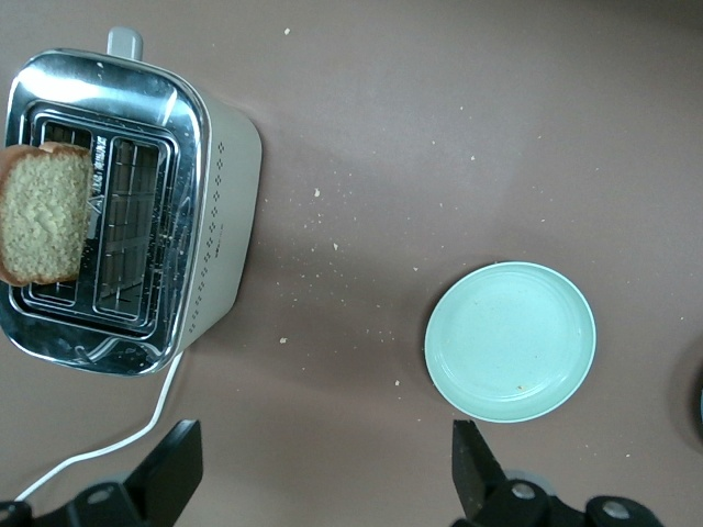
Suppose a robot drags the toaster a little to the left. Relative to the image, is that toward the centre or away from the centre?
Answer:
away from the centre
Which side of the gripper, right or left, faces away from the toaster in the camera image?
Answer:
right
